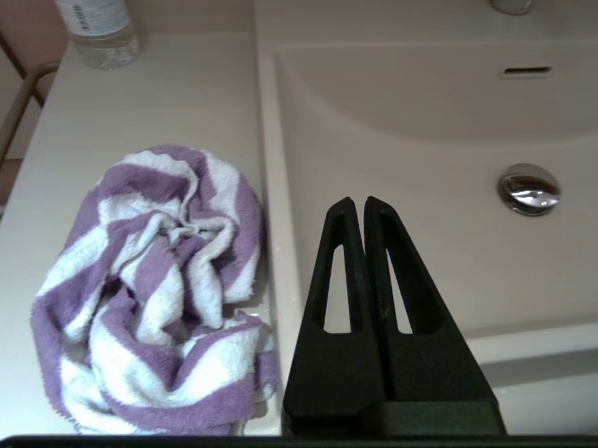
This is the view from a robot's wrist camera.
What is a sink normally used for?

Washing hands and other things

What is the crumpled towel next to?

The towel is on the counter next to the sink basin.

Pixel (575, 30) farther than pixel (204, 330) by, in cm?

17.0 cm

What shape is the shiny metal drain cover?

The drain cover is round.

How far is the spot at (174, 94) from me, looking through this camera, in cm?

44.9 cm

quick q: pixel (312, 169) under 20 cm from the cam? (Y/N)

N

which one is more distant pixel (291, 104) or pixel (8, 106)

pixel (8, 106)

